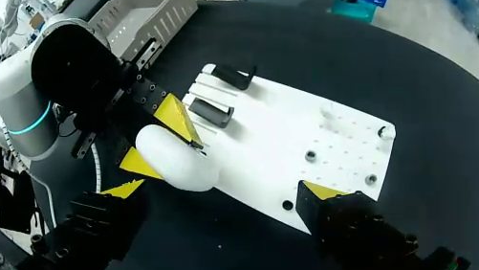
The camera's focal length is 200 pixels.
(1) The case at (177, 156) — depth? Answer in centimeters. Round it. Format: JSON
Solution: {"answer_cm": 10}
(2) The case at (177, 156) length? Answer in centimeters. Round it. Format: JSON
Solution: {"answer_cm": 6}
